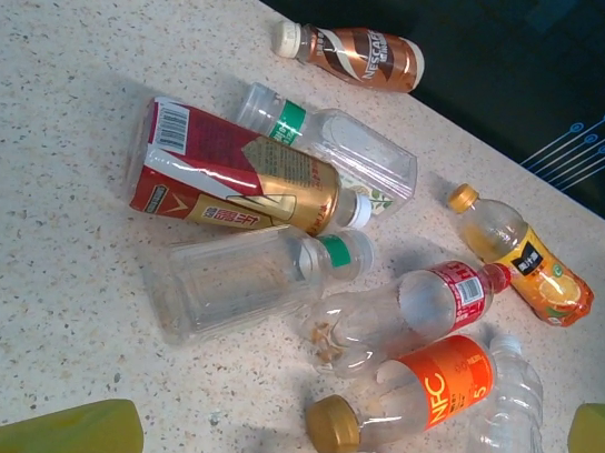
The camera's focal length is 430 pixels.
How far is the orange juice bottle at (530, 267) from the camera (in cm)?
49.0
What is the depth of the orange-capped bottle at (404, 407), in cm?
30.2
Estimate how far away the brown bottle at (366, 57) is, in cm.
46.4
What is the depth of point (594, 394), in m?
0.539
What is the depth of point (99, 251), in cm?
27.4
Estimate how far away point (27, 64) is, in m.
0.291
